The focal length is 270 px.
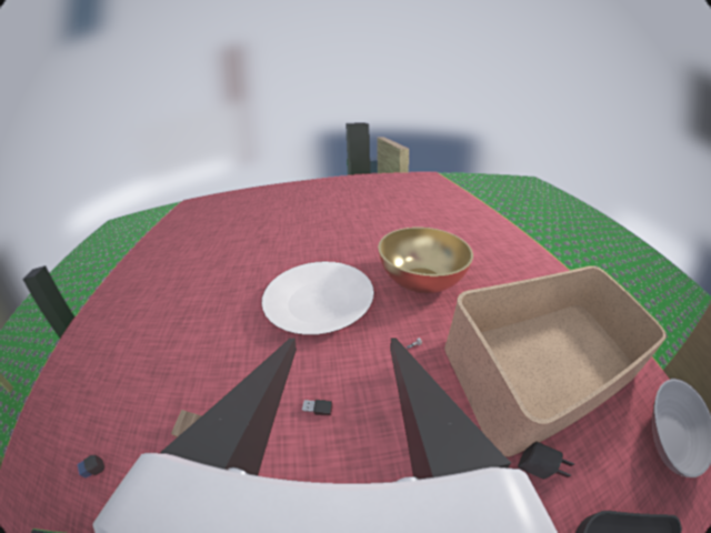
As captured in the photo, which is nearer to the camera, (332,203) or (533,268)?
(533,268)

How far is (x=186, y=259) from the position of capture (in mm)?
526

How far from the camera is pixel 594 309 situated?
12.47 inches

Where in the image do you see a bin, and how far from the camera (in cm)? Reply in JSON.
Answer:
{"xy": [547, 351], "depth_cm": 28.6}

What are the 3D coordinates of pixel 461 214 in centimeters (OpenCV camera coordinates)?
(27.3, -13.3, 65.9)

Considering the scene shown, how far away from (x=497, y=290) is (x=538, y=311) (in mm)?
115

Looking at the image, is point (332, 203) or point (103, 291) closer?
point (103, 291)

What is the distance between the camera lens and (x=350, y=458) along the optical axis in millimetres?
210

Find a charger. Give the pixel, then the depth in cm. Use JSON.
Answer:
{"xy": [542, 461], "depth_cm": 15.5}

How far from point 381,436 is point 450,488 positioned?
0.232 metres

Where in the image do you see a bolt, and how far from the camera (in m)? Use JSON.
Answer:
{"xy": [417, 342], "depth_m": 0.320}

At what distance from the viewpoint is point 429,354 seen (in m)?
0.310

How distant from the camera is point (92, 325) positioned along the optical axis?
340mm

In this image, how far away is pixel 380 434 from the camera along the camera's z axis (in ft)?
0.753

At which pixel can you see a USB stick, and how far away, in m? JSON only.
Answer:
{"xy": [318, 406], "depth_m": 0.248}

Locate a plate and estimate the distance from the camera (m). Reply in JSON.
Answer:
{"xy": [318, 298], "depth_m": 0.402}

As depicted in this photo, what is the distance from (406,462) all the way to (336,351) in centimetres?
15.8

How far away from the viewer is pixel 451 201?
74.1cm

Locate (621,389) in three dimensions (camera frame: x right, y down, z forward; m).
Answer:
(0.350, 0.161, 0.210)

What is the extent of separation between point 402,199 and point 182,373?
67.9cm

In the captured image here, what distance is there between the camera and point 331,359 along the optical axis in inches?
12.29

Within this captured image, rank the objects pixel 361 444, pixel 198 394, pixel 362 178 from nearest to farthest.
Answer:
pixel 361 444 < pixel 198 394 < pixel 362 178

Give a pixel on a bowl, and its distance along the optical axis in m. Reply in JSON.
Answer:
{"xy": [424, 259], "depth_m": 0.468}
